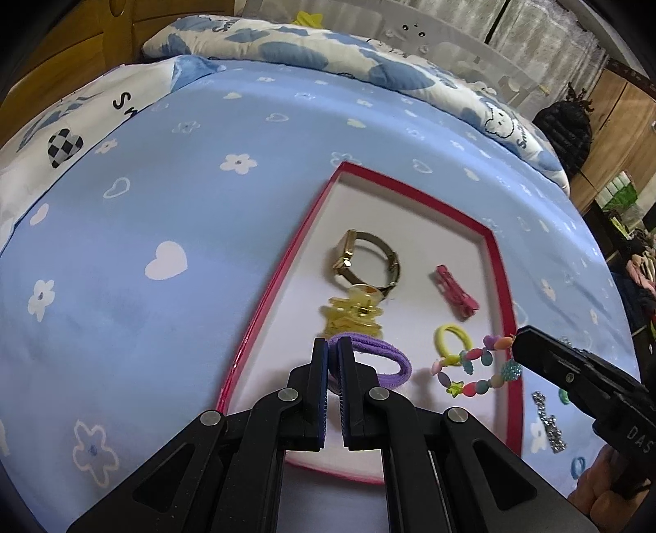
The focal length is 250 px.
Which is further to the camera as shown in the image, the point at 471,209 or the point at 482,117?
the point at 482,117

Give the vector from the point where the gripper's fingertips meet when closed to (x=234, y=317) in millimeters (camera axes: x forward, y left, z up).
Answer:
(32, 66, 10)

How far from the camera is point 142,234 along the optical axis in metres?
0.175

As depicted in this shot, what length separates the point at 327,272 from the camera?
205 mm

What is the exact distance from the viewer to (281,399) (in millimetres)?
74

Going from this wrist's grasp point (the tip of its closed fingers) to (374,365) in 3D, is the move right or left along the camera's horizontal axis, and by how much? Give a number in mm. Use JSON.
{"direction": "right", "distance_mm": 30}

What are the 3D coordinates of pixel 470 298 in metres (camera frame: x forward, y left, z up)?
(0.213, -0.130, -0.017)

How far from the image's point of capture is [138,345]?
0.129 m

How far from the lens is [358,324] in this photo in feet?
0.522

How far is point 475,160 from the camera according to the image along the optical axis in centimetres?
48.8

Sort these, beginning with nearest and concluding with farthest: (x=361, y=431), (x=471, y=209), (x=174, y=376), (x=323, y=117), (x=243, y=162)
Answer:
1. (x=361, y=431)
2. (x=174, y=376)
3. (x=243, y=162)
4. (x=471, y=209)
5. (x=323, y=117)

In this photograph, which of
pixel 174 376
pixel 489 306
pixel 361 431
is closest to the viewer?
pixel 361 431

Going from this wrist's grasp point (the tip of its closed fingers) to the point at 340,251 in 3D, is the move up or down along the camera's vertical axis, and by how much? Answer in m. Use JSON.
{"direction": "up", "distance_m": 0.058}

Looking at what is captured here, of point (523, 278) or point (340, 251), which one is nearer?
point (340, 251)

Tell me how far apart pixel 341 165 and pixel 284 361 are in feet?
0.708

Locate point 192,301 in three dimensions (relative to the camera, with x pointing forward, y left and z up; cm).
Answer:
(15.9, 9.8, -1.4)

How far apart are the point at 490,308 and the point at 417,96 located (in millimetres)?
788

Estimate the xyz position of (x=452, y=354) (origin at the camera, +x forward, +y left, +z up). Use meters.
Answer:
(0.185, -0.099, -0.060)

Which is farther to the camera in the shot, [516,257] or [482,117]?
[482,117]

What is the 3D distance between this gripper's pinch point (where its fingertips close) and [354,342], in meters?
0.012

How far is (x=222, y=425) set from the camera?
0.061 m

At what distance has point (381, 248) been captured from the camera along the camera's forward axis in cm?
22.9

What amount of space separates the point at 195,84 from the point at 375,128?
431mm

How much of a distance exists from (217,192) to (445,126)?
25.96 inches

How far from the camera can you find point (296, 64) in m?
0.568

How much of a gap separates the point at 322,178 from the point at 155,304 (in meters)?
0.219

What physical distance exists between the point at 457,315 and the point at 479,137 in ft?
2.587
